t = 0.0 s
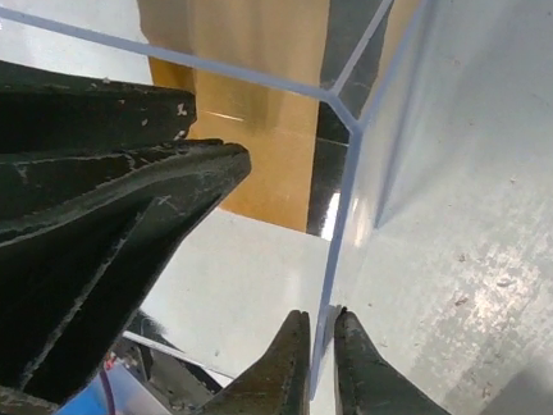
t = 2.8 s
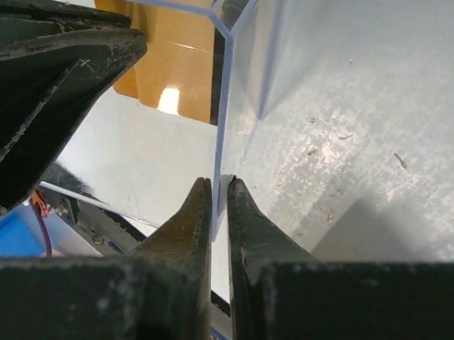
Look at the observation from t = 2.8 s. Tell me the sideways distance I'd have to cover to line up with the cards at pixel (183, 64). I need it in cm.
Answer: left 1.5 cm
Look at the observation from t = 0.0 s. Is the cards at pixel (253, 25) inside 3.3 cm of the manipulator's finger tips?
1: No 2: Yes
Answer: 1
